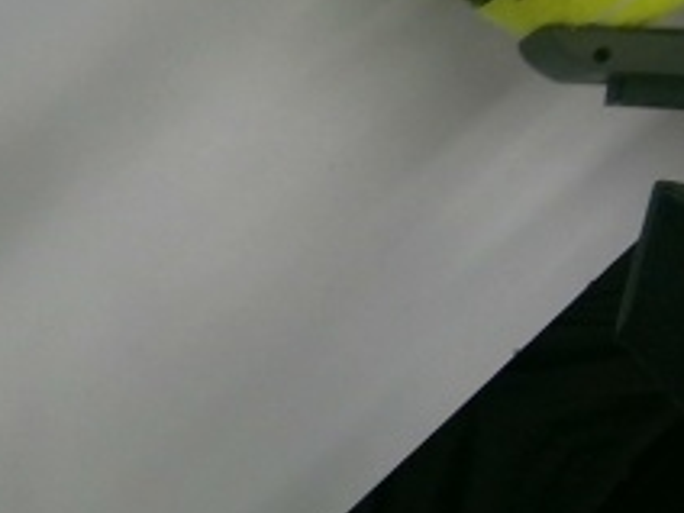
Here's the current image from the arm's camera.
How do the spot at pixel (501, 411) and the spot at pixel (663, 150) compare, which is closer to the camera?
the spot at pixel (663, 150)

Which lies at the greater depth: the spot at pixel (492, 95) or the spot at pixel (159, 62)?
the spot at pixel (492, 95)

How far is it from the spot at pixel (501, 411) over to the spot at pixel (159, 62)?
roughly 0.213 m

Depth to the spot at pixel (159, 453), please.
roughly 0.214 m

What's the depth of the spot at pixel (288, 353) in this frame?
roughly 0.224 m

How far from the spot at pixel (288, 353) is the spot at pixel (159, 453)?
roughly 0.051 m

